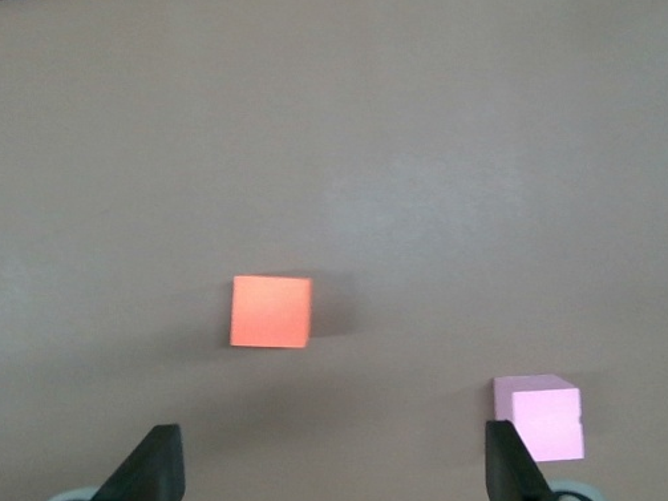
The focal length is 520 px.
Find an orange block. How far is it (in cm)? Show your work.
Location: (270, 311)
Edges: (233, 310), (310, 313)
Apparent size = √((310 − 233)² + (313 − 310)²) = 77 px
True size ≈ 6.5 cm
Depth = focal length × true size / apparent size = 520 × 6.5 / 77 = 43.9 cm
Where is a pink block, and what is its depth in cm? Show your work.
Location: (542, 404)
Edges: (535, 376), (541, 460)
Apparent size = √((541 − 535)² + (460 − 376)²) = 84 px
True size ≈ 7.4 cm
Depth = focal length × true size / apparent size = 520 × 7.4 / 84 = 45.8 cm
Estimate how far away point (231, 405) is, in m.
0.49
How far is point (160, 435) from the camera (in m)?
0.14
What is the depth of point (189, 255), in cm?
49.4
